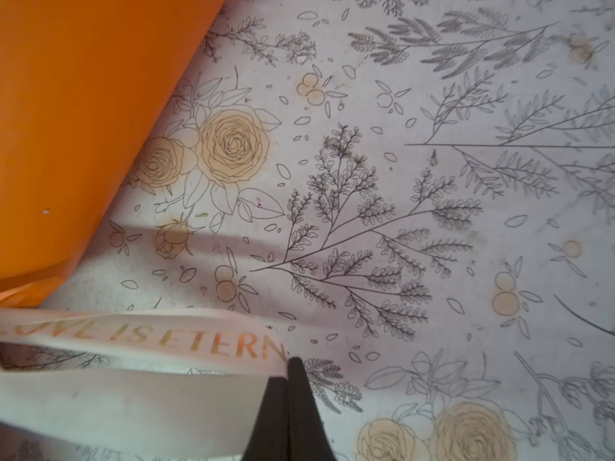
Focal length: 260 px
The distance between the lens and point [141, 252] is 13.3 cm.
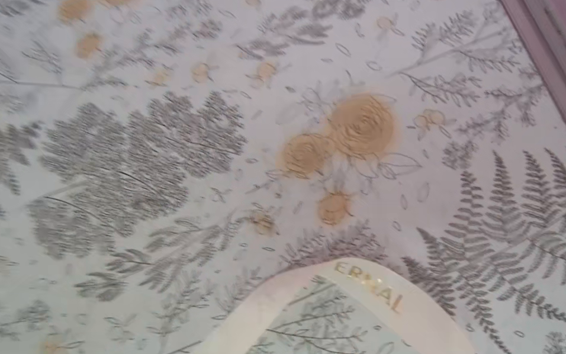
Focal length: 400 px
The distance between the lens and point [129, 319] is 23.4 cm.
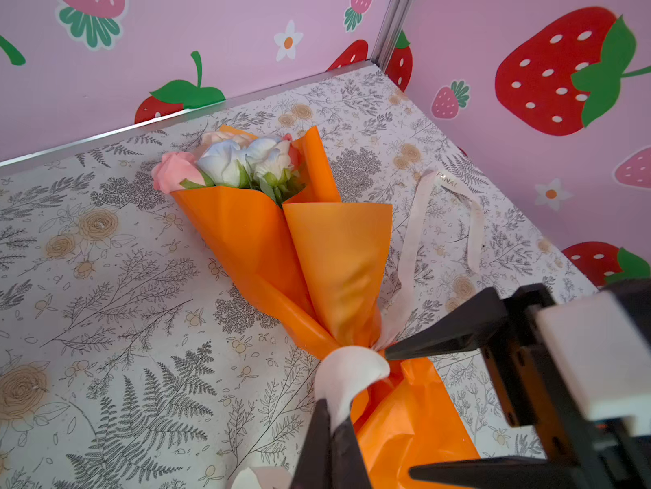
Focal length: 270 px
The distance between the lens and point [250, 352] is 31.3 cm.
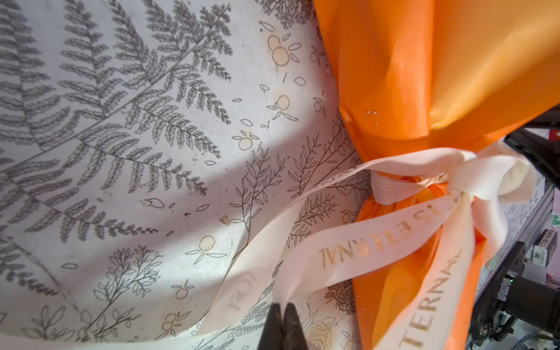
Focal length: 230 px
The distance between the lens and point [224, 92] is 12.4 cm.
